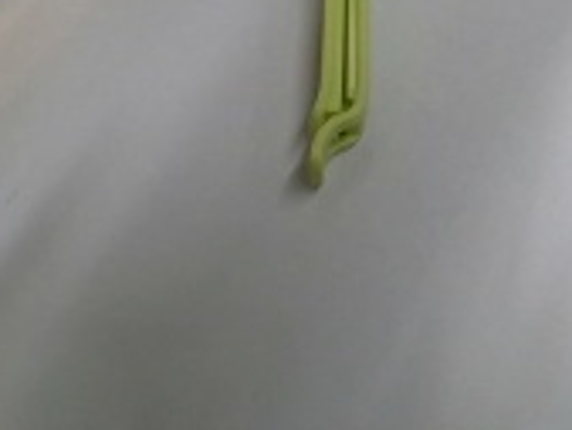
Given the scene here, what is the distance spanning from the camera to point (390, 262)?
0.156m

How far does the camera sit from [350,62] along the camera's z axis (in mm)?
165

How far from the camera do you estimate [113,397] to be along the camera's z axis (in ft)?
0.485

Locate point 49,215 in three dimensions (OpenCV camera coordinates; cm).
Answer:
(-5.4, 0.0, 16.6)

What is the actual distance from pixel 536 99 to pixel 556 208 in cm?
2.7

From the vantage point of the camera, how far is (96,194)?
0.167m

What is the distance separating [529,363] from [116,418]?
0.265ft

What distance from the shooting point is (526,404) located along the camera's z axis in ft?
0.469

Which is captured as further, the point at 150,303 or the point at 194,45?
the point at 194,45

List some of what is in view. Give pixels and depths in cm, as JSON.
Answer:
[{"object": "light green clip", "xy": [340, 59], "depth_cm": 16.6}]

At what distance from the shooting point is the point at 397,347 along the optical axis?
149mm

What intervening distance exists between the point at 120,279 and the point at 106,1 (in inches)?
3.14

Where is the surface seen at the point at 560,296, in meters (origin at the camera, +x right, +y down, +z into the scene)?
(0.054, 0.016, 0.151)

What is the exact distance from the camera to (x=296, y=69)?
0.178m

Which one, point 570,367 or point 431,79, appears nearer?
point 570,367

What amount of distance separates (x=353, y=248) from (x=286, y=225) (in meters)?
0.015

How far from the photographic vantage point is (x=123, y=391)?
0.148m

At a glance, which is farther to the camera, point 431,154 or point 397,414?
point 431,154
